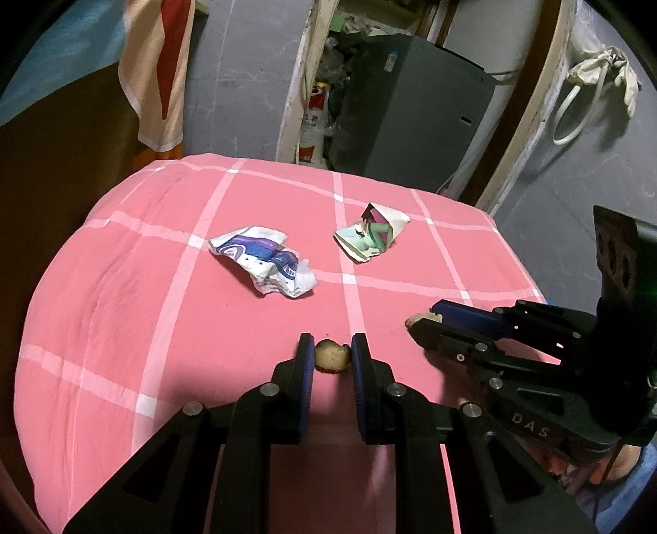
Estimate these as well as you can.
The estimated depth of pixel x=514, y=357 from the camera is 10.0 cm.
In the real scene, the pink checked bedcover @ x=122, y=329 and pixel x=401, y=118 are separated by 104.3 cm, point to point.
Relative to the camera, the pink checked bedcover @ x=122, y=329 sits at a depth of 9.0 cm.
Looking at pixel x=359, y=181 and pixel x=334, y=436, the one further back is pixel x=359, y=181.
